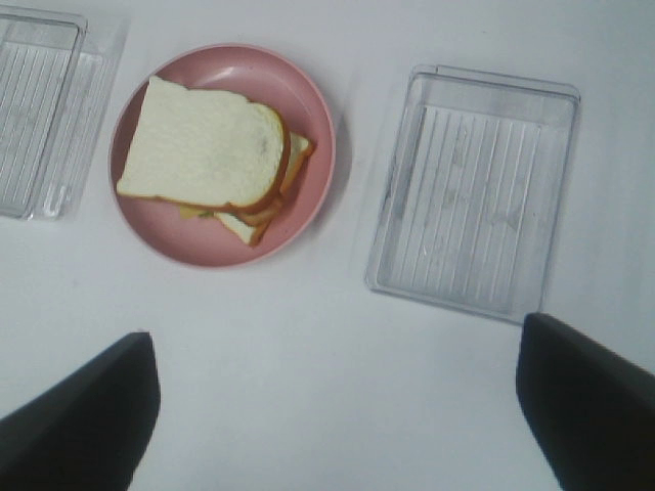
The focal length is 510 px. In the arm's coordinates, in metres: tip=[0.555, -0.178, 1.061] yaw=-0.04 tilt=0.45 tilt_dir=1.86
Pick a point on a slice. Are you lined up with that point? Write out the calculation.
Slice: at (210, 148)
Where the gripper would land: (375, 286)
Offset right in the image ≈ -0.134 m
Offset up in the image ≈ 0.113 m
Image right, in the arm's axes = (cos(yaw), sin(yaw)) = (cos(-0.04), sin(-0.04)) = (0.999, -0.040)
Image up, in the arm's axes = (-sin(yaw), cos(yaw)) = (0.040, 0.999)
Move = offset right * image right + offset up * image up = -0.134 * (0.999, -0.040) + 0.113 * (0.040, 0.999) = (-0.129, 0.118) m
Target = tip + move = (0.555, -0.178) + (-0.129, 0.118) = (0.426, -0.060) m
Distance to move = sqrt((-0.129)^2 + 0.118^2) = 0.175 m
Lined up (within 0.02 m)? 0.175 >= 0.02, so no
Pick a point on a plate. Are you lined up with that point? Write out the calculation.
Plate: at (253, 72)
Where the gripper would land: (375, 286)
Offset right in the image ≈ -0.114 m
Offset up in the image ≈ 0.195 m
Image right, in the arm's axes = (cos(yaw), sin(yaw)) = (cos(-0.04), sin(-0.04)) = (0.999, -0.040)
Image up, in the arm's axes = (-sin(yaw), cos(yaw)) = (0.040, 0.999)
Move = offset right * image right + offset up * image up = -0.114 * (0.999, -0.040) + 0.195 * (0.040, 0.999) = (-0.106, 0.199) m
Target = tip + move = (0.555, -0.178) + (-0.106, 0.199) = (0.449, 0.021) m
Distance to move = sqrt((-0.106)^2 + 0.199^2) = 0.225 m
Lined up (within 0.02 m)? 0.225 >= 0.02, so no
